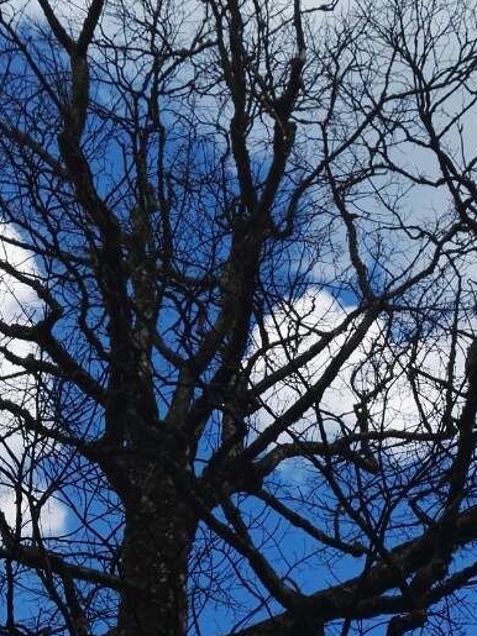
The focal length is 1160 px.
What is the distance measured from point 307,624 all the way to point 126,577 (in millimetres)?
694

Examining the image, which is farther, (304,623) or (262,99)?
(262,99)

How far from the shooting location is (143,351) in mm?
4261

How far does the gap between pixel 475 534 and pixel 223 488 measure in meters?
1.09

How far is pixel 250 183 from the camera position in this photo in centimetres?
535

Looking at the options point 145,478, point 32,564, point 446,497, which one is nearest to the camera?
point 32,564

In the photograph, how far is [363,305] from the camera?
4.19 meters

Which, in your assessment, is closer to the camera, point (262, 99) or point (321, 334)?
point (321, 334)

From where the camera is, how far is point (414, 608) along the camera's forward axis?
3.53 metres

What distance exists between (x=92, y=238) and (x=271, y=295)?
0.77m

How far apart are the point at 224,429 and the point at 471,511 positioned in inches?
38.7

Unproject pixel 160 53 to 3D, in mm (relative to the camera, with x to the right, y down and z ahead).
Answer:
(-390, -1293, 5901)

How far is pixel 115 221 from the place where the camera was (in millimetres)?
4497

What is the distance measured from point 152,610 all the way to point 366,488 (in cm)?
124

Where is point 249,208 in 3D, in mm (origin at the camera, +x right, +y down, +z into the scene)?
(44, -469, 5111)

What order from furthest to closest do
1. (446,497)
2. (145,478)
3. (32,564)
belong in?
(145,478), (446,497), (32,564)

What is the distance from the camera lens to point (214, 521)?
3.64 meters

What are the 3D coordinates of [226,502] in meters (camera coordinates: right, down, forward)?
(-0.03, 0.56, 3.49)

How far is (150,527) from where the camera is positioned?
4446 millimetres

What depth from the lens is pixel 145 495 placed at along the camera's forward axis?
14.1 feet

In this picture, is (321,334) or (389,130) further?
(389,130)

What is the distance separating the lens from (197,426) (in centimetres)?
417

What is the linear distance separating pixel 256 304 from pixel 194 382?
401 mm
